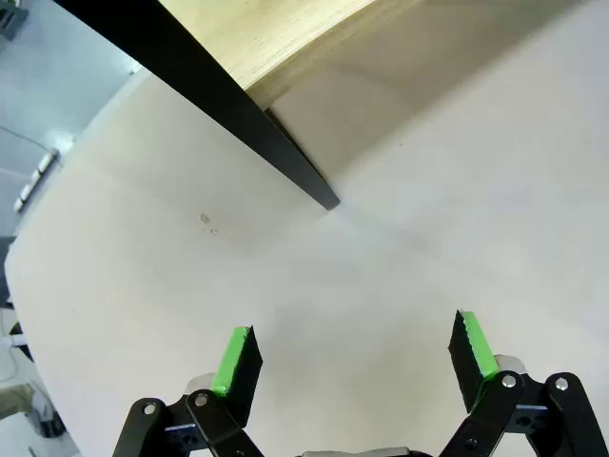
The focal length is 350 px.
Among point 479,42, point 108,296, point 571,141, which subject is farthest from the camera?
point 108,296

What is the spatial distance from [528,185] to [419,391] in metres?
0.171

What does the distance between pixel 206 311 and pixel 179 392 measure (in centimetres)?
7.8

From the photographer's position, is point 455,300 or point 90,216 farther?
point 90,216

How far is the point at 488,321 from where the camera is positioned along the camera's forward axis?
21.3 centimetres

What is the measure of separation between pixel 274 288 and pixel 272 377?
0.224ft

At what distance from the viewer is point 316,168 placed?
251 mm

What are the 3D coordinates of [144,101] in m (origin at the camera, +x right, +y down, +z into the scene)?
(-0.156, -0.128, 0.293)

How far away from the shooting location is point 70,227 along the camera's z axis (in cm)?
29.9

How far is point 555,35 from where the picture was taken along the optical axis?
0.216 meters

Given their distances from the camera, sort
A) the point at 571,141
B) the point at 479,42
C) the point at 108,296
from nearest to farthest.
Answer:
the point at 571,141
the point at 479,42
the point at 108,296

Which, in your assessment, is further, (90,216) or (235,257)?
(90,216)

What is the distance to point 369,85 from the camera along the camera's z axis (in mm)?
249

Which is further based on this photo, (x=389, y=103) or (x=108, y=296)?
(x=108, y=296)

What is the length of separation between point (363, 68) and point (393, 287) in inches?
6.75

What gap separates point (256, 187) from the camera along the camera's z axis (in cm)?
25.9

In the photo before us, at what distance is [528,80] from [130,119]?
362 millimetres

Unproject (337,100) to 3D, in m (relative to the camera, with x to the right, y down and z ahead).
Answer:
(0.026, -0.104, 0.254)

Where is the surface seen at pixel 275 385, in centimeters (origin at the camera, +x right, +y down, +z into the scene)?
(-2.2, 11.3, 24.1)

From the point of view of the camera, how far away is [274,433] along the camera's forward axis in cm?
23.7

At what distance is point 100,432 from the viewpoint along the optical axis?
0.272 meters

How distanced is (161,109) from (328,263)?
208 millimetres

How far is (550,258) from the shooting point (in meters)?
0.207
